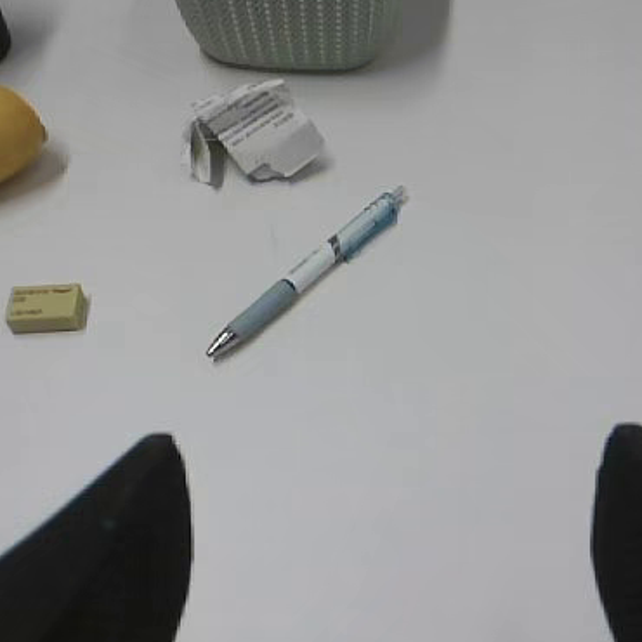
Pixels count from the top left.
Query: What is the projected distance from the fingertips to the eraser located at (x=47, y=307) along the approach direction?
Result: about 27.4 cm
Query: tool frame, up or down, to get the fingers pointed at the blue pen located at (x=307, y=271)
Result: down
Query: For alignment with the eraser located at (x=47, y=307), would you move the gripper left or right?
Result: left
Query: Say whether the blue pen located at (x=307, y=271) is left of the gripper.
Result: yes
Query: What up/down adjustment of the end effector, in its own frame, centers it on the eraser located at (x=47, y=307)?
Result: down 8.9 cm
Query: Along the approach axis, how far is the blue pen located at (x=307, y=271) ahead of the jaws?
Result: about 29.7 cm
